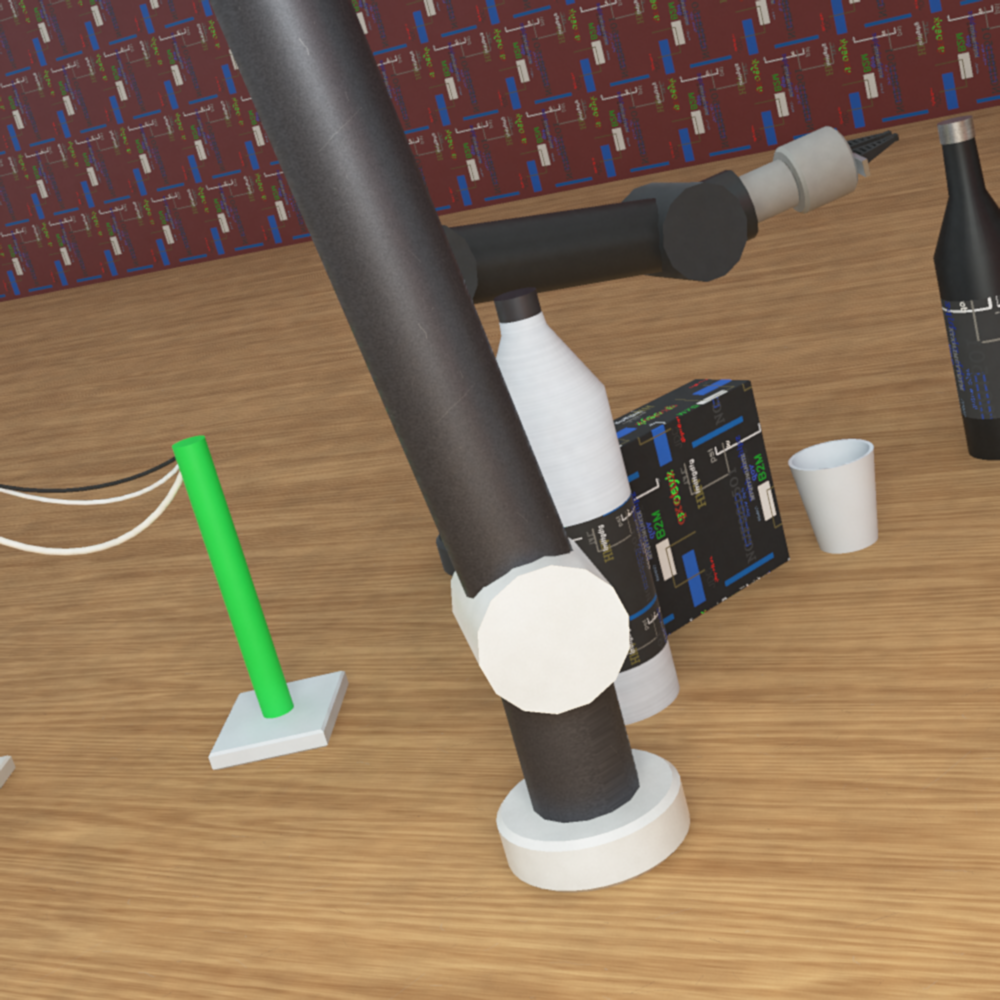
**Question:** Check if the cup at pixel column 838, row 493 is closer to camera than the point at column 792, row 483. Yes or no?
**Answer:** Yes.

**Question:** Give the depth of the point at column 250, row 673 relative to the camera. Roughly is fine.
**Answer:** I'd estimate 1.3 m.

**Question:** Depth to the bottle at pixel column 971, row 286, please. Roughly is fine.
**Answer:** It's about 1.4 m away.

